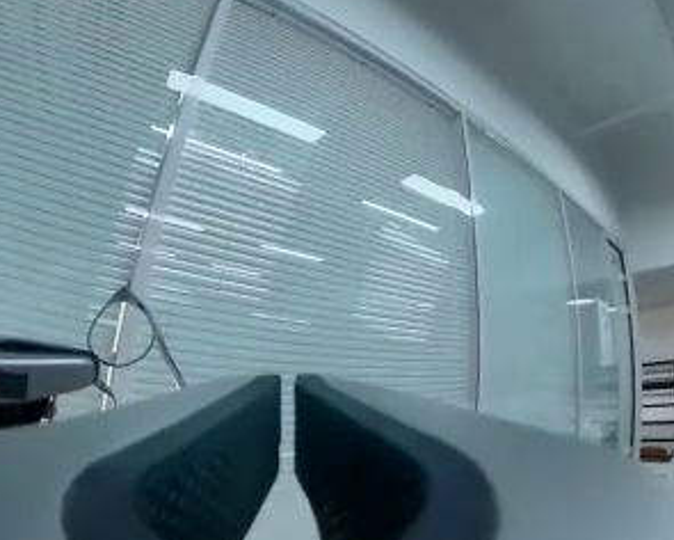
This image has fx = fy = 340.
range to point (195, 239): 68 cm
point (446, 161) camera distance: 130 cm
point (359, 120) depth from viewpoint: 104 cm
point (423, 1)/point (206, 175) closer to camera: Point (206, 175)
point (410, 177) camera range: 114 cm
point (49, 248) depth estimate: 50 cm
